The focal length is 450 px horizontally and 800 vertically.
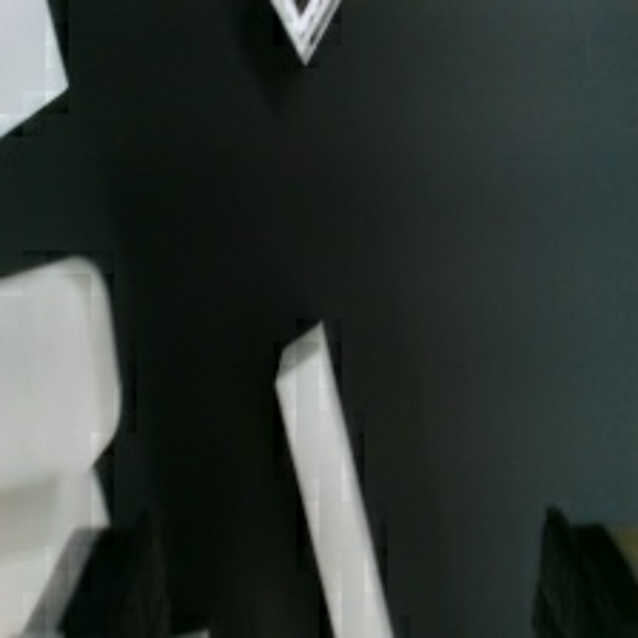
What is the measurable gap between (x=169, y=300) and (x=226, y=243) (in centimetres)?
3.2

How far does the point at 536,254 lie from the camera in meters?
0.212

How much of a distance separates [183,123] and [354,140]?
79 millimetres

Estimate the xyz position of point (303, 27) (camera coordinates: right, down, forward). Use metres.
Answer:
(-0.008, -0.062, 0.172)

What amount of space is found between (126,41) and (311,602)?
0.177 meters

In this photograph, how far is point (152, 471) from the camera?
22.8 cm

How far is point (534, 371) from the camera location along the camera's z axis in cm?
21.8

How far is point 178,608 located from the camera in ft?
0.774

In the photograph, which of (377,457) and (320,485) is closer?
(320,485)

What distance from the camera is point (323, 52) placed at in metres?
0.203

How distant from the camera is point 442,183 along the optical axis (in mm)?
209

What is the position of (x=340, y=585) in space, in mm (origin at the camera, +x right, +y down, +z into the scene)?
(8, 68, 202)

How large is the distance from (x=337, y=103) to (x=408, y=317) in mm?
66

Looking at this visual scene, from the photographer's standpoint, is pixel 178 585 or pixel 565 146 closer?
pixel 565 146

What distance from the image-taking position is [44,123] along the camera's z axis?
208 millimetres

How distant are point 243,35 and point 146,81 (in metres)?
0.046

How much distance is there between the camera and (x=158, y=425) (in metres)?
0.225

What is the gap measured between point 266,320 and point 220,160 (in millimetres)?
47

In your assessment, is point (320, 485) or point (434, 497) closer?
point (320, 485)

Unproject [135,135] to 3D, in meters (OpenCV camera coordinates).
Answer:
(-0.087, -0.046, 0.208)

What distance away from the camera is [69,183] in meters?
0.211
